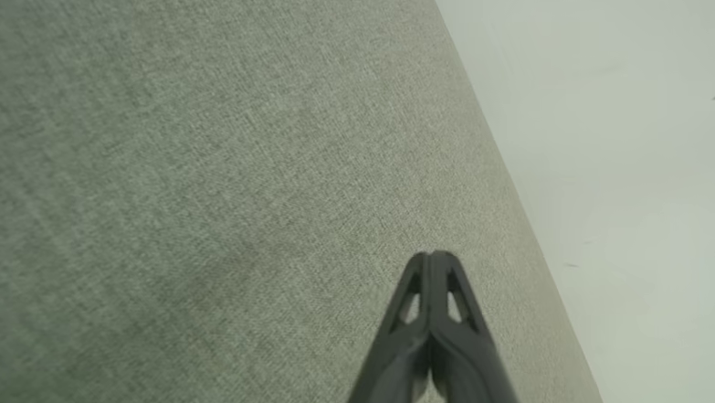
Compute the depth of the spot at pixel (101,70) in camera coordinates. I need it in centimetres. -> 13.5cm, roughly.
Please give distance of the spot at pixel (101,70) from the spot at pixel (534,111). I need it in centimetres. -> Close to 52.0cm.
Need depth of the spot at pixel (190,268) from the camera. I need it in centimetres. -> 13.7cm.
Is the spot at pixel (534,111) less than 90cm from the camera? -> yep
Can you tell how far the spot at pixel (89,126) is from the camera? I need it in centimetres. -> I'd say 12.8cm.
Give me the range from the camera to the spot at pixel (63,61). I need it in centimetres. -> Somewhere near 12.7cm.
